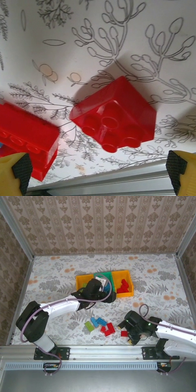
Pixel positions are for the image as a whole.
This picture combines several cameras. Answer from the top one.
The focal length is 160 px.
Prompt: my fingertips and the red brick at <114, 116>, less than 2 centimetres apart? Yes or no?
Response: No.

